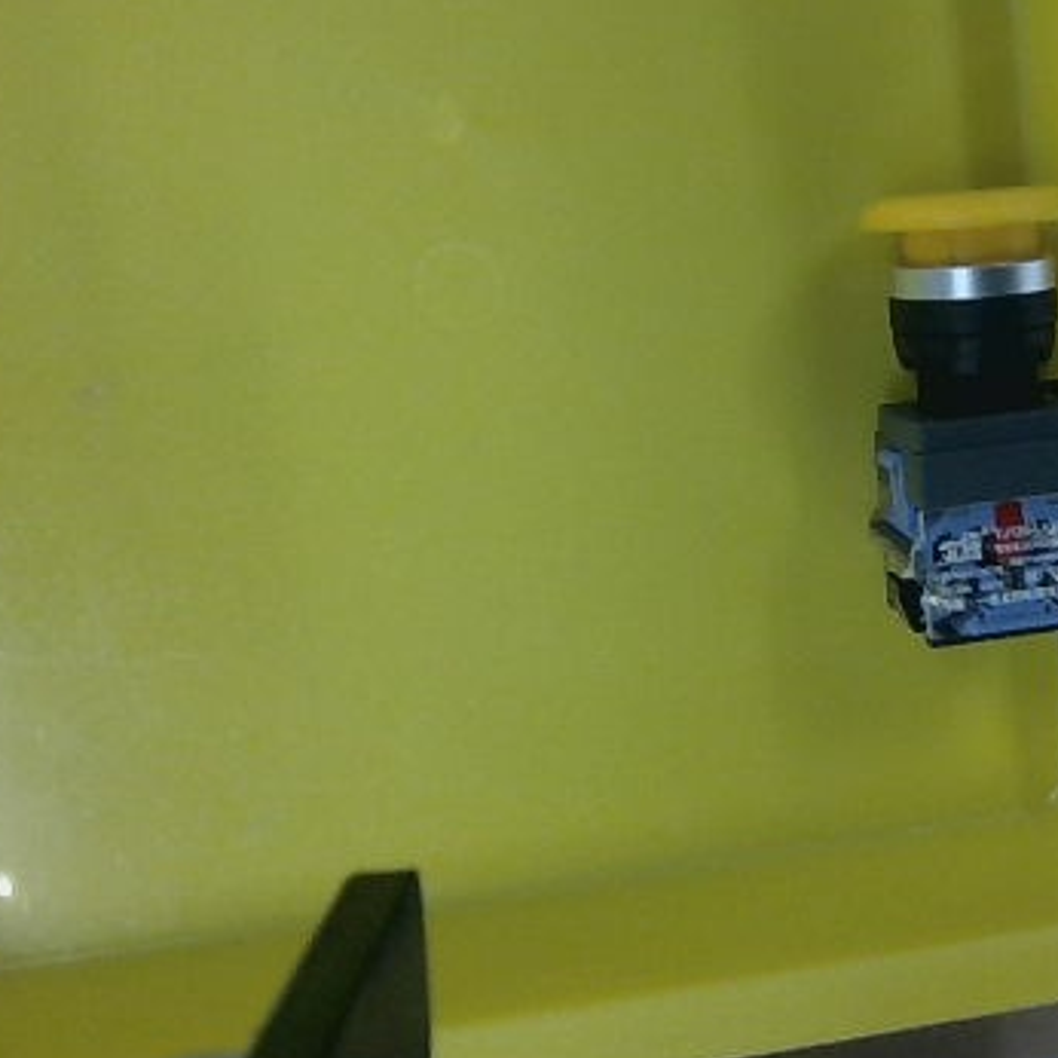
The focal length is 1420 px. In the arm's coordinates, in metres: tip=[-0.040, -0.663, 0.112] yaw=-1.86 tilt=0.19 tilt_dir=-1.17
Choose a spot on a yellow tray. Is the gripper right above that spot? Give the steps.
Yellow tray: at (347, 90)
Spot straight below the gripper: (727, 696)
Error right in the picture ≈ -0.066 m
Error up in the picture ≈ 0.111 m
Picture right, in the arm's axes = (cos(yaw), sin(yaw)) = (cos(-1.86), sin(-1.86)) = (-0.285, -0.958)
Picture up, in the arm's axes = (-sin(yaw), cos(yaw)) = (0.958, -0.285)
Move = error right × picture right + error up × picture up = -0.066 × (-0.285, -0.958) + 0.111 × (0.958, -0.285) = (0.125, 0.032) m
New position = tip + move = (-0.040, -0.663) + (0.125, 0.032) = (0.085, -0.631) m
Length of the move = √(0.125² + 0.032²) = 0.129 m
Lined up (within 0.02 m)? 0.129 ≥ 0.02, so no
